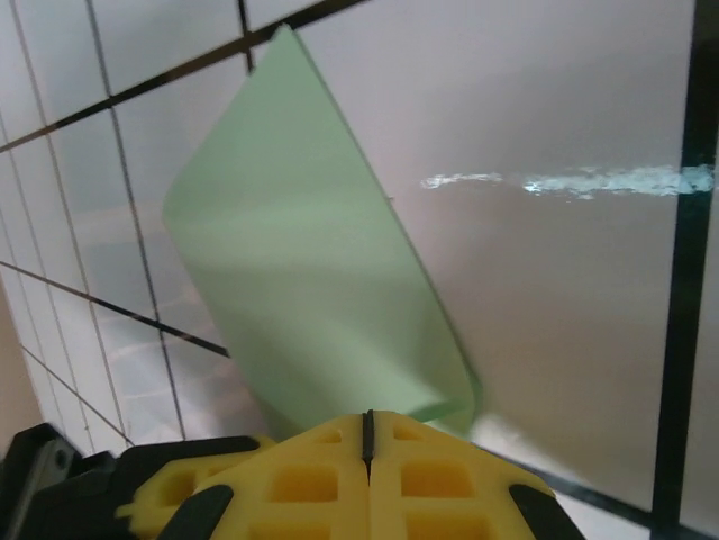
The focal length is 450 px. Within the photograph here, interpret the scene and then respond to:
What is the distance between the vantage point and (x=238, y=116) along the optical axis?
0.129 m

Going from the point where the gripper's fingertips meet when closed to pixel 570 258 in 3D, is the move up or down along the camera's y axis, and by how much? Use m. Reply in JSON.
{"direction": "up", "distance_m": 0.037}

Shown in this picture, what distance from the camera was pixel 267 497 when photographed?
0.214ft

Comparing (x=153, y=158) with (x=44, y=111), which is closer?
(x=153, y=158)

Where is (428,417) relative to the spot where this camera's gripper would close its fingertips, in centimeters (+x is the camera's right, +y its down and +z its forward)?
(1.5, 0.1, 1.5)

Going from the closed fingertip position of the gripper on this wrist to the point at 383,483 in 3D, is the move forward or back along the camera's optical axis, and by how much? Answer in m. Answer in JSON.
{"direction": "back", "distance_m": 0.029}

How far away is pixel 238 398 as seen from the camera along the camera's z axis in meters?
0.173

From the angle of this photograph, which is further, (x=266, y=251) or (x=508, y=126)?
(x=266, y=251)

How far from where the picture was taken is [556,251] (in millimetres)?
78

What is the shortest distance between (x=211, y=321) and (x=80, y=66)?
0.437 ft

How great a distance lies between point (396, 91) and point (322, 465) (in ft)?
0.238

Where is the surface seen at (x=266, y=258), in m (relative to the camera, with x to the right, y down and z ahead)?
(-0.029, -0.005, 0.137)

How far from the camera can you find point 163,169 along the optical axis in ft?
0.551

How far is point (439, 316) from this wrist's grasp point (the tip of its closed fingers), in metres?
0.030

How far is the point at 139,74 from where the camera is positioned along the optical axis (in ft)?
0.533

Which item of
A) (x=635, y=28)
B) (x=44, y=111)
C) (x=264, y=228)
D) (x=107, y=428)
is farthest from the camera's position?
(x=107, y=428)

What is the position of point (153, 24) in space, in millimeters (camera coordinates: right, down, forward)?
(-69, -84, 148)

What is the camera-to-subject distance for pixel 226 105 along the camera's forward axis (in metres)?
0.132

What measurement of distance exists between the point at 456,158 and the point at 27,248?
39.8cm

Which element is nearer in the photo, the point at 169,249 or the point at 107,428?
the point at 169,249

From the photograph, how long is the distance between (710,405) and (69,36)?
0.258 m

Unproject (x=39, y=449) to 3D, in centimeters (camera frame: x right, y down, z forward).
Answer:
(-10.1, 5.5, 13.9)

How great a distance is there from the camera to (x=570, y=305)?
3.10 inches

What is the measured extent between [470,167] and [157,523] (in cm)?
11.3

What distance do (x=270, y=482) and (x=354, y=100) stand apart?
79 mm

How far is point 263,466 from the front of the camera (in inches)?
2.71

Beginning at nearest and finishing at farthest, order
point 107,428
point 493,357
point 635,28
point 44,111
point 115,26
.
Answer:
point 635,28, point 493,357, point 115,26, point 44,111, point 107,428
